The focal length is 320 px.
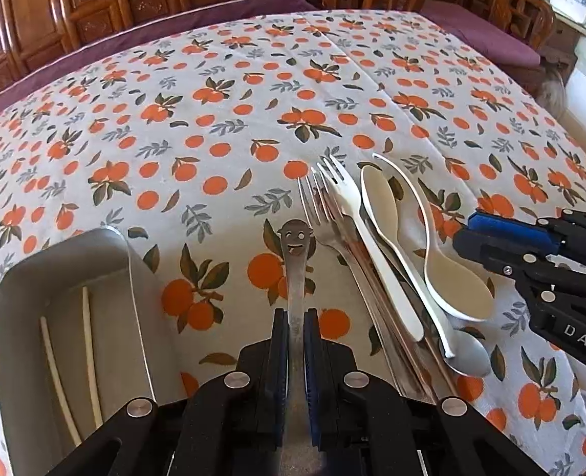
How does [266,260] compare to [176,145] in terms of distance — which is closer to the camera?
[266,260]

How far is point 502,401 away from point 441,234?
0.451ft

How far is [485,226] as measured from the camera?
16.1cm

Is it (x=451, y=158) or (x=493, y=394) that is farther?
(x=451, y=158)

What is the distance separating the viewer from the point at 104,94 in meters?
0.359

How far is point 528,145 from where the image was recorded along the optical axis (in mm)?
300

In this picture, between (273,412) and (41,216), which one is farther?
(41,216)

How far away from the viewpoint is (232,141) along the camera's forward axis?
28.7 cm

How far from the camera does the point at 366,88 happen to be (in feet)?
1.113

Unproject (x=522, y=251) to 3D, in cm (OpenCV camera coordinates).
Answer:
(11.6, 0.7, 12.9)

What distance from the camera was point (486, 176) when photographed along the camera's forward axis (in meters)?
0.266

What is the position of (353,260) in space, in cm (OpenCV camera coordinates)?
(4.3, 1.6, 21.9)

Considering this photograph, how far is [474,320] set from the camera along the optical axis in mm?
164

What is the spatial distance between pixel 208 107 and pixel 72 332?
0.263 meters

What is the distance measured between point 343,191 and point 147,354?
0.178 metres

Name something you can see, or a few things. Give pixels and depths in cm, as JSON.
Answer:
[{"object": "cloth", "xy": [215, 96], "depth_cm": 33.1}]

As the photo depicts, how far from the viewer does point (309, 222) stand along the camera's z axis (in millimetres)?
237

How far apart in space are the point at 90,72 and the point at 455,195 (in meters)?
0.585
